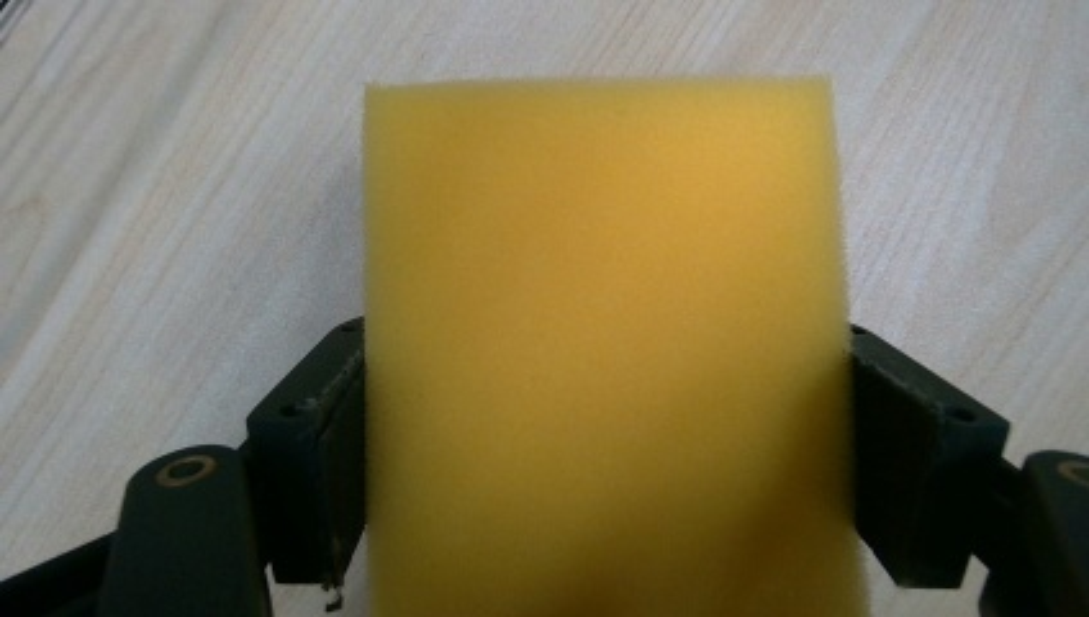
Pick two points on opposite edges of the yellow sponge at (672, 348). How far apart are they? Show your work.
Actual size ≈ 6.8 cm
Opposite edges: (365, 348), (848, 348)
Apparent size = 848 − 365 = 483 px
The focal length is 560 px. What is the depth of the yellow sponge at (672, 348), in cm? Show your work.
Depth = focal length × actual size / apparent size = 560 × 6.8 / 483 = 7.9 cm
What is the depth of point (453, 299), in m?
0.072
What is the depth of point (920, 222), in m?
0.114
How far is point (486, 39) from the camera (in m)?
0.114
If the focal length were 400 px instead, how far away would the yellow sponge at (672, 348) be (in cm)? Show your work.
Depth = focal length × actual size / apparent size = 400 × 6.8 / 483 = 5.6 cm
